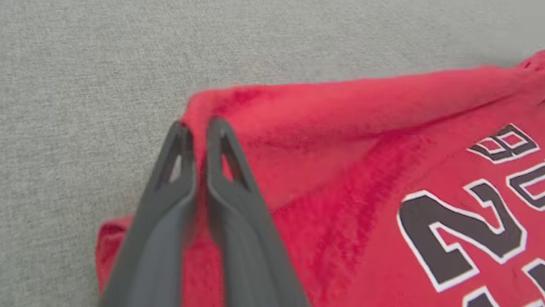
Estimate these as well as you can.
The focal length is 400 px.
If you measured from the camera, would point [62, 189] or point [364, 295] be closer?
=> point [62, 189]
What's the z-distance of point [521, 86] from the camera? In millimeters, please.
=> 291 millimetres
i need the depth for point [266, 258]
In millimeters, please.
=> 69 millimetres
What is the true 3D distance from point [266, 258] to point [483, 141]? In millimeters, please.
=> 244 millimetres
